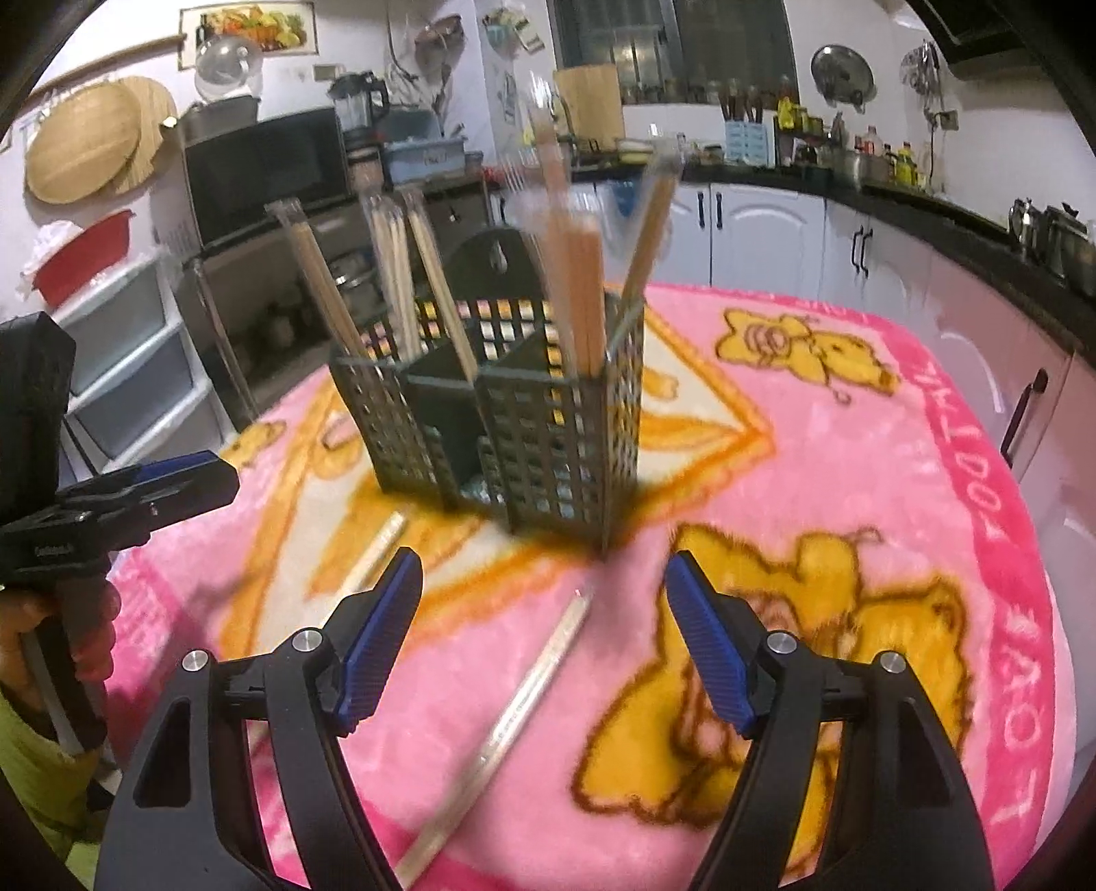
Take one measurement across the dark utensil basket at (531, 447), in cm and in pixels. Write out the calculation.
Real size ≈ 13.1 cm
Edges: (479, 510), (489, 298)
Apparent size = sqrt((489 - 479)^2 + (510 - 298)^2) = 212 px
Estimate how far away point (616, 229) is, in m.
1.35
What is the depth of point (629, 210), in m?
1.23
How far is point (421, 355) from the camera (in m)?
0.22
